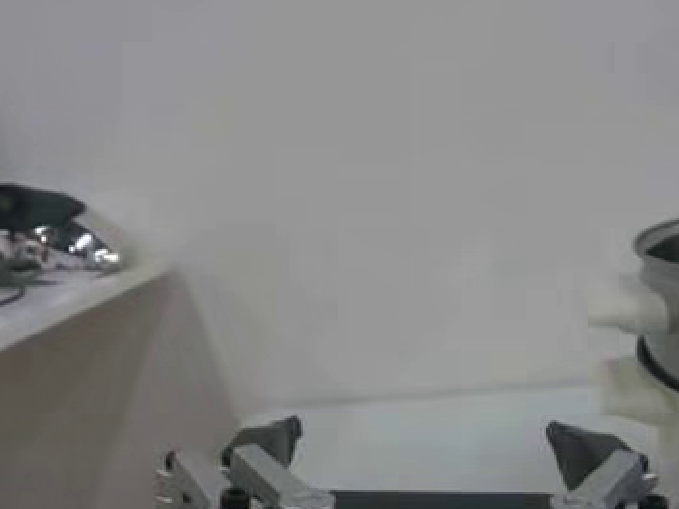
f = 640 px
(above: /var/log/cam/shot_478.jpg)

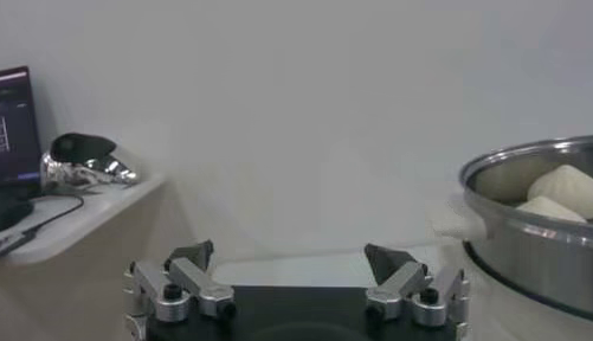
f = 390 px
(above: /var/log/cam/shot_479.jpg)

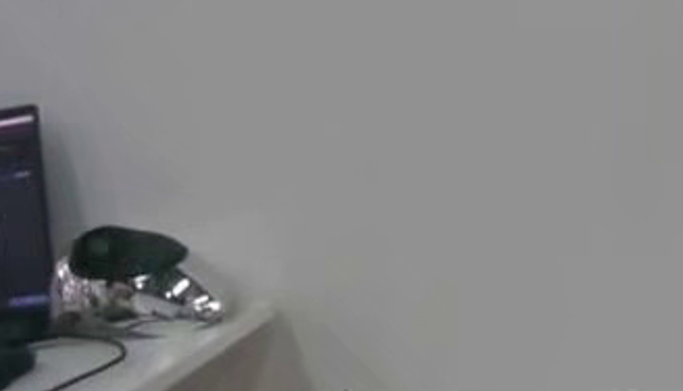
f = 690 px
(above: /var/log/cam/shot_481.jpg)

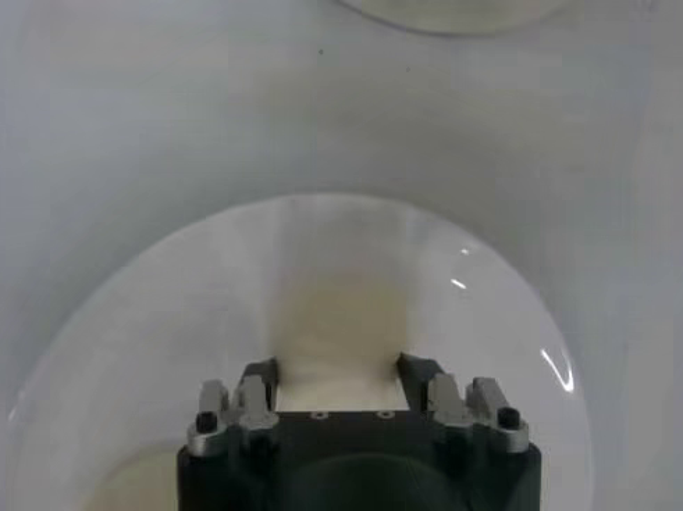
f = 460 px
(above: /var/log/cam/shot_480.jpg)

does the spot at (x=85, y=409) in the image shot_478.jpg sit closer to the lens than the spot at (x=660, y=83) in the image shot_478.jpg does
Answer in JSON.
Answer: {"estimate": false}
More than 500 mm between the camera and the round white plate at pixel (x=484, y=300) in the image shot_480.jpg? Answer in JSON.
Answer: {"estimate": false}
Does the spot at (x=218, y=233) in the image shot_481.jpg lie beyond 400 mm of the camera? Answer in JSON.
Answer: {"estimate": true}
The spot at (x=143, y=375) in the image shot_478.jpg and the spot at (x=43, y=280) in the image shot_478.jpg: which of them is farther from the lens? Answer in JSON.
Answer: {"estimate": "spot at (x=143, y=375) in the image shot_478.jpg"}
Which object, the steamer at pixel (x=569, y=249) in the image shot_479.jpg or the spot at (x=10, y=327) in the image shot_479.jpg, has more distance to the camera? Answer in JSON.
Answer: {"estimate": "spot at (x=10, y=327) in the image shot_479.jpg"}
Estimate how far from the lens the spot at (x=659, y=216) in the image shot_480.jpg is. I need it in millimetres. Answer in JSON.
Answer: {"estimate_mm": 321}
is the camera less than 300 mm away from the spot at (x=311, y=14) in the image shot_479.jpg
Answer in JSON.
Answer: {"estimate": false}
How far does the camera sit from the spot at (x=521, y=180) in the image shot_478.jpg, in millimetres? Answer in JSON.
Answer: {"estimate_mm": 707}
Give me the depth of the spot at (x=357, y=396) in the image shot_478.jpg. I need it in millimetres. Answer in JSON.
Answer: {"estimate_mm": 784}
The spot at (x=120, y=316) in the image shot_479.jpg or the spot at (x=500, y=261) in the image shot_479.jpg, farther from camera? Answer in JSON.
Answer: {"estimate": "spot at (x=120, y=316) in the image shot_479.jpg"}
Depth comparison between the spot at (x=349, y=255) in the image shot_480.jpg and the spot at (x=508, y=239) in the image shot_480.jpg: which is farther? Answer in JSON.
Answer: {"estimate": "spot at (x=508, y=239) in the image shot_480.jpg"}
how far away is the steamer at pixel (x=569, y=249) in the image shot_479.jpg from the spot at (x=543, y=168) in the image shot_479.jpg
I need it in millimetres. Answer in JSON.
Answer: {"estimate_mm": 236}
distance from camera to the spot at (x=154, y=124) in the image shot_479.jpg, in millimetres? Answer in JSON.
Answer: {"estimate_mm": 765}
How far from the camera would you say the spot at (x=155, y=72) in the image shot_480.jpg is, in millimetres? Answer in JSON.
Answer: {"estimate_mm": 235}
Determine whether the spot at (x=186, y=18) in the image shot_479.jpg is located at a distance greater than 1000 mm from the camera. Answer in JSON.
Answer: {"estimate": false}
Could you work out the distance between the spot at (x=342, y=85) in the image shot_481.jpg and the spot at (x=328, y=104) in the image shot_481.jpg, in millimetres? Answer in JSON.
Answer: {"estimate_mm": 26}
